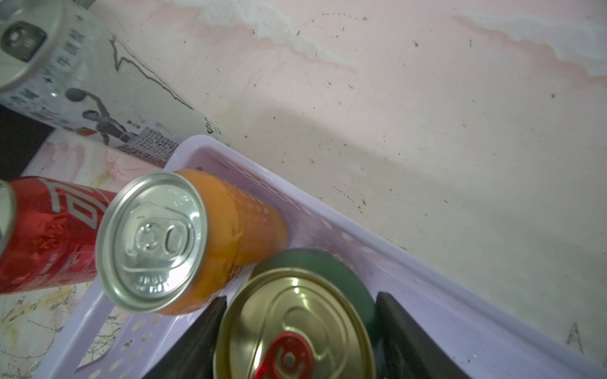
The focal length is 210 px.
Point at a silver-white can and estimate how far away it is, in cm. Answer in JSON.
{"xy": [74, 79], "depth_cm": 9.5}
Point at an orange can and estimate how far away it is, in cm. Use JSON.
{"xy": [184, 228], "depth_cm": 8.9}
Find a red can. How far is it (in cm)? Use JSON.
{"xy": [51, 212], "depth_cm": 12.3}
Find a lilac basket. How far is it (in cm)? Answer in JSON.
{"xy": [494, 346], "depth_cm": 14.9}
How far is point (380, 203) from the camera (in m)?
0.189
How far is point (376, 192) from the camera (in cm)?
19.1
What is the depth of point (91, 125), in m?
0.111
